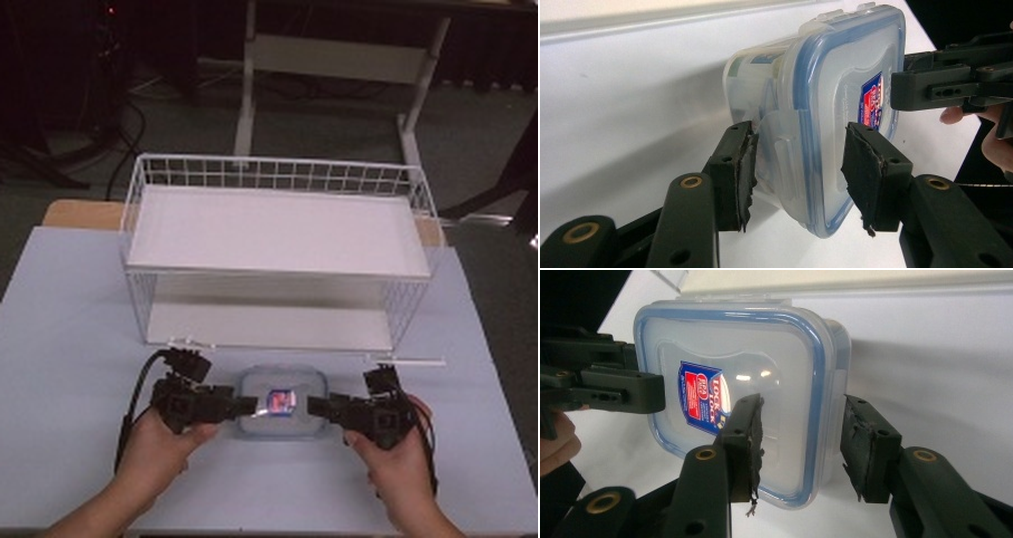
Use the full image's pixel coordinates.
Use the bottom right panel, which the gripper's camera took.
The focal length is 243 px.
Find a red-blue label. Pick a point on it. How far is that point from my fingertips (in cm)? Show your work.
Where the fingertips would meet: at (795, 418), depth ≈ 11.2 cm
Red-blue label: at (702, 404), depth ≈ 11.3 cm
Forward = object depth - fingertip depth = 11.3 - 11.2 = 0.1 cm
Right of the fingertips ≈ -4.3 cm
Down from the fingertips ≈ -0.6 cm
Straight-line distance = √(forward² + right² + down²) = √(0.1² + (-4.3)² + (-0.6)²) = 4.3 cm
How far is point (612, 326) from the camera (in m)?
0.422
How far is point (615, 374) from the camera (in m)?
0.128
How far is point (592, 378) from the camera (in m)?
0.127
